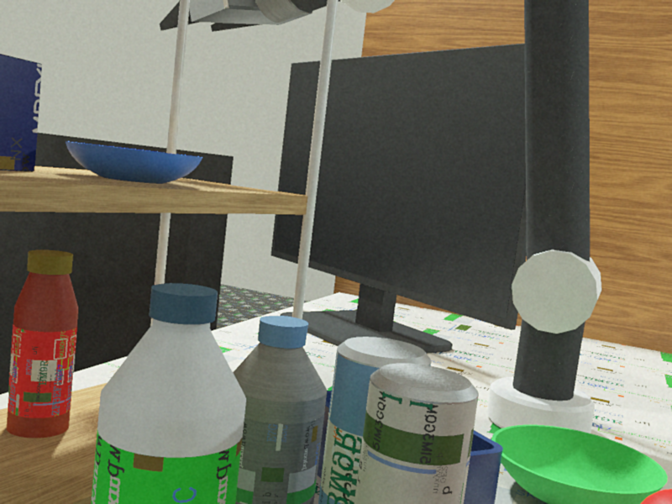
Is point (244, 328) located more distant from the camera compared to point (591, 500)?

yes

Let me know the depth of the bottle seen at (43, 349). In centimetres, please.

approx. 51.0 centimetres

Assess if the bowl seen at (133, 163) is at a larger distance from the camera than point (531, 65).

no

